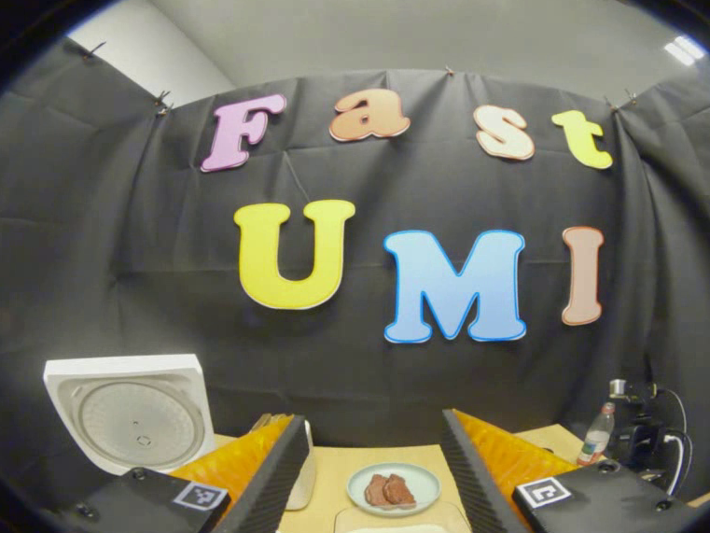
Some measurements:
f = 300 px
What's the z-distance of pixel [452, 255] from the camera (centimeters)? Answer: 74.7 cm, roughly.
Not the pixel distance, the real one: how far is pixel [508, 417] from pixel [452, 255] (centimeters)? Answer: The distance is about 57.8 cm.
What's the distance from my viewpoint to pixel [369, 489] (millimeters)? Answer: Around 493 mm.
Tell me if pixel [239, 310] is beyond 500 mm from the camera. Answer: Yes.
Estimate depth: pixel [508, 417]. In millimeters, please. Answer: Roughly 689 mm from the viewpoint.
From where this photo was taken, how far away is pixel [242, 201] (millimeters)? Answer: It's 850 mm away.
